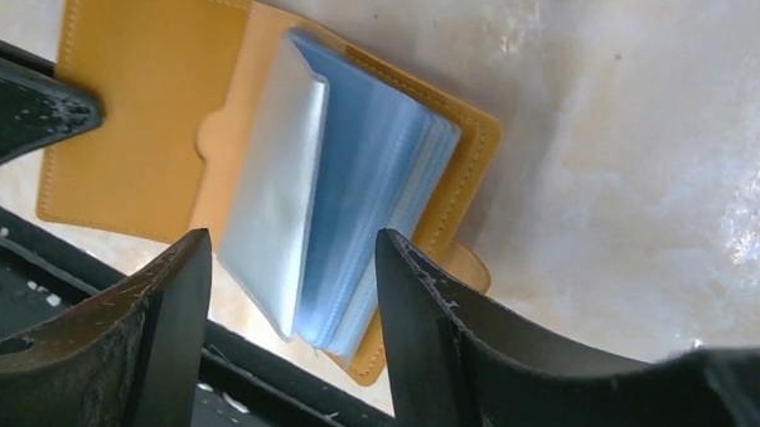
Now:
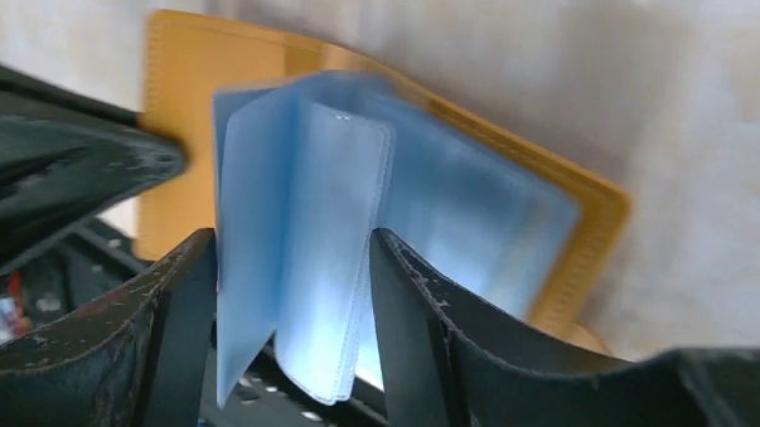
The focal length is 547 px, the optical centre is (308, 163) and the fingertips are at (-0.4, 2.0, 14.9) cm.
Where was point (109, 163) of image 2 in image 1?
[17, 109]
